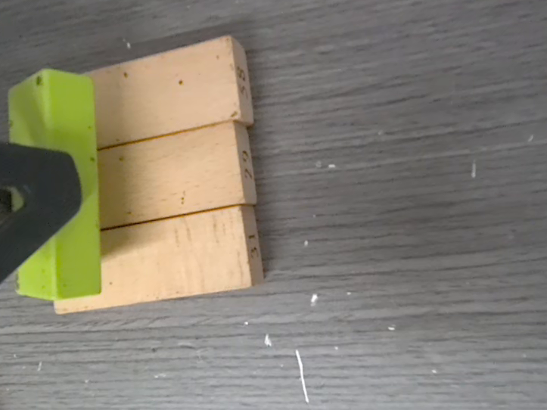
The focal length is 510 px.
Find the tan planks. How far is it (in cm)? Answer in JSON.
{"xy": [175, 177], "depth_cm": 16.4}
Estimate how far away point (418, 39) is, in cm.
15.3
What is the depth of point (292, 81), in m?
0.165
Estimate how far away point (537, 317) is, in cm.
14.9
